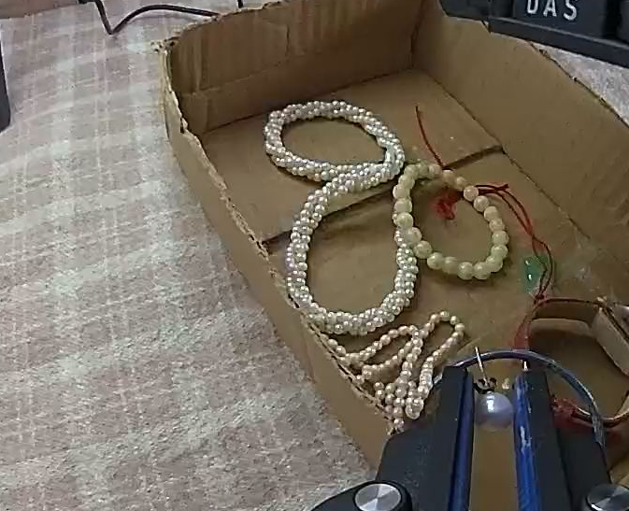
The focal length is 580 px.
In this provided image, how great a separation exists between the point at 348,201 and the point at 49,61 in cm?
22.8

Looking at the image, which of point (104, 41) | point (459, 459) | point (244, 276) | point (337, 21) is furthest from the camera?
point (104, 41)

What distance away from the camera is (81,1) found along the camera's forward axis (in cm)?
37.3

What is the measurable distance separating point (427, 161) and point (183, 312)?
0.143 meters

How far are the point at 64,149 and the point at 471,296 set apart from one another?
22.3 centimetres

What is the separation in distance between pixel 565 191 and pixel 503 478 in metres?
0.154

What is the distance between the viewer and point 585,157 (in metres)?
0.257

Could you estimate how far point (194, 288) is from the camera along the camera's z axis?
0.806 ft

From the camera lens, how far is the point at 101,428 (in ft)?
0.682

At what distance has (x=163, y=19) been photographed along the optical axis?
0.361 m

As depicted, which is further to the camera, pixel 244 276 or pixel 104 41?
pixel 104 41

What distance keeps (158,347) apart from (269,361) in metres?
0.047

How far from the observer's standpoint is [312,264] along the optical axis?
250 millimetres

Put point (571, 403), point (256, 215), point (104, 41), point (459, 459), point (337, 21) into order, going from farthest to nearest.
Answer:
1. point (104, 41)
2. point (337, 21)
3. point (256, 215)
4. point (571, 403)
5. point (459, 459)

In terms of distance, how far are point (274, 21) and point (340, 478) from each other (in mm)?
210

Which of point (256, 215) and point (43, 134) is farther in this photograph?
point (43, 134)

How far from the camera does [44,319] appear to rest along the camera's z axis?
232 mm

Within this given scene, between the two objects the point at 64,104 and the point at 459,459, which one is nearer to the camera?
the point at 459,459

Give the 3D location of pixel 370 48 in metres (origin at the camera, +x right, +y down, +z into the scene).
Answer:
(0.028, -0.117, 0.311)

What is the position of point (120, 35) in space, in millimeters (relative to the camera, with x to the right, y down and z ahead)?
(-137, -139, 349)

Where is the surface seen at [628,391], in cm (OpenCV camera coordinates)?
(12.4, 5.7, 20.3)

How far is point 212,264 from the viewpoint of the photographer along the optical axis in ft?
0.829

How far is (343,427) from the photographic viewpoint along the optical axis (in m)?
0.209
